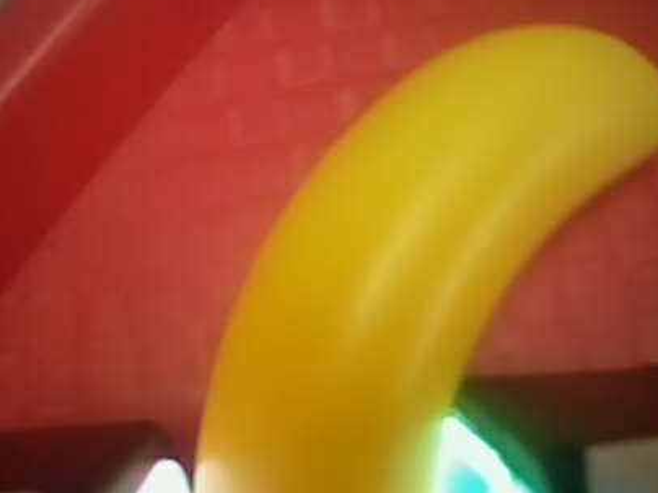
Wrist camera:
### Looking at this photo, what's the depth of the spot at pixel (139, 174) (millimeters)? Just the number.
76

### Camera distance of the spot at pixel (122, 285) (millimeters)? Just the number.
73

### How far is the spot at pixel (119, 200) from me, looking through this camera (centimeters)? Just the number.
7.5

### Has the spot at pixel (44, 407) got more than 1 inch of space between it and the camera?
yes

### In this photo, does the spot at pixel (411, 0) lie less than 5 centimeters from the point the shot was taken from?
no

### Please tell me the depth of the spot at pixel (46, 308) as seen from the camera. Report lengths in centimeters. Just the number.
7.2

